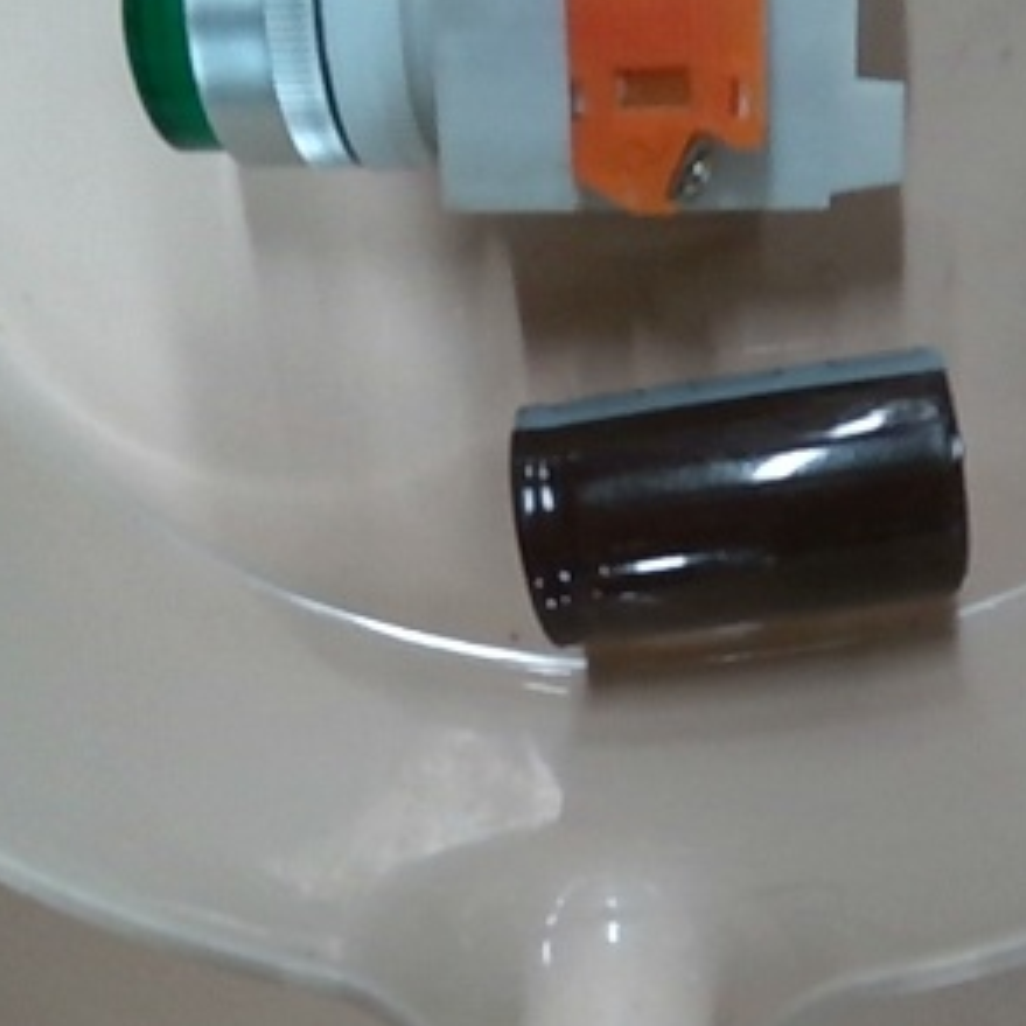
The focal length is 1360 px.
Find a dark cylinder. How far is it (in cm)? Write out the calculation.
Position in the image: (733, 502)
Endpoints: (516, 529), (960, 469)
Size in the image = √((960 − 516)² + (529 − 469)²) = 448 px
Physical size ≈ 5.6 cm
Distance = focal length × physical size / size in the image = 1360 × 5.6 / 448 = 17.0 cm
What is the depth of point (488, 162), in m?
0.153
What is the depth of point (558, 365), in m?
0.176
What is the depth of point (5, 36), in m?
0.160
